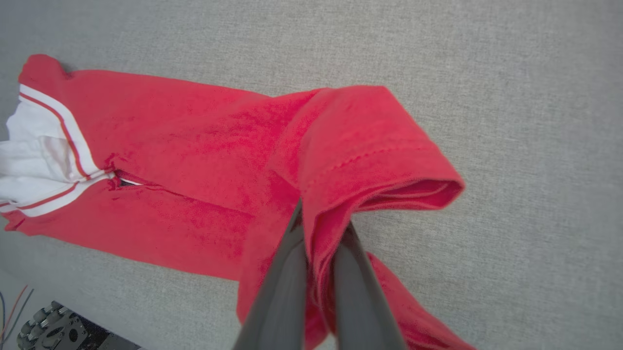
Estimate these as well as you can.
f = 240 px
I want to know how far the spot at x=470, y=303 is from the camera. (in meters)
Answer:
0.15
When you look at this photo, can you tell me which of the two, the spot at x=72, y=136 or the spot at x=555, y=175, is positioned farther away from the camera that took it?
Answer:
spot at x=72, y=136
What's the distance from my viewpoint to the red garment at x=204, y=160 (meters)?
Answer:
0.19
Which is closest to the camera between the spot at x=246, y=210 and the spot at x=103, y=276?
Answer:
spot at x=246, y=210
So how far is the red garment at x=204, y=160 from the spot at x=108, y=224 (meters)?
Answer:
0.11
